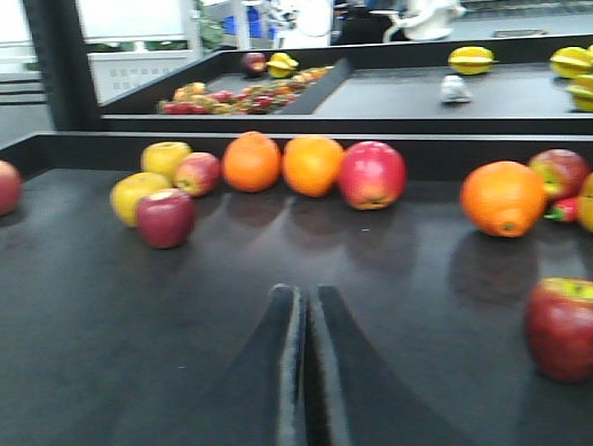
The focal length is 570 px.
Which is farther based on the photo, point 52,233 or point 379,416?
point 52,233

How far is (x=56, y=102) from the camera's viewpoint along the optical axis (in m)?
1.11

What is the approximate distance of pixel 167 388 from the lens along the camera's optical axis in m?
0.52

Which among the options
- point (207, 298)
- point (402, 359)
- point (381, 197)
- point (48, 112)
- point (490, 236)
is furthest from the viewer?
point (48, 112)

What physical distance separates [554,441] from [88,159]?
3.043ft

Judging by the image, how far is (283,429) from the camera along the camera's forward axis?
0.232ft

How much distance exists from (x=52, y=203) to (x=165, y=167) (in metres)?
0.20

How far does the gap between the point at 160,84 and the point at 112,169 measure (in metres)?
0.49

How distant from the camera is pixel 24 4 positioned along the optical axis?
1.03 m

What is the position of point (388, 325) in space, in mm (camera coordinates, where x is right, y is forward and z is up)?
(92, 573, -102)

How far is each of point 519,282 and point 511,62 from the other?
1.12m

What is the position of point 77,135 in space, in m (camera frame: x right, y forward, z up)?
(-0.415, 1.075, 0.165)

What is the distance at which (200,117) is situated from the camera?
3.659 ft

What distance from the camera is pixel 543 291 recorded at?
1.543 ft

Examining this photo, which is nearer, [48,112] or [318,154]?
[318,154]

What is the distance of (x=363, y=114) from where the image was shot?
1.26 m

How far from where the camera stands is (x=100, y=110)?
3.827ft

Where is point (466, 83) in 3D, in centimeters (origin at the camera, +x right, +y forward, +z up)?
(43.1, 141.9, 35.5)

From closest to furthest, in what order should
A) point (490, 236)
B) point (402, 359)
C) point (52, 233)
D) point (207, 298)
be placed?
point (402, 359)
point (207, 298)
point (490, 236)
point (52, 233)

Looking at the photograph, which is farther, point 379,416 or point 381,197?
point 381,197

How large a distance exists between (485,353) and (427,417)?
48.3 centimetres

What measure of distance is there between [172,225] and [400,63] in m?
1.13

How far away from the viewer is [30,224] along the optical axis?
88.8cm
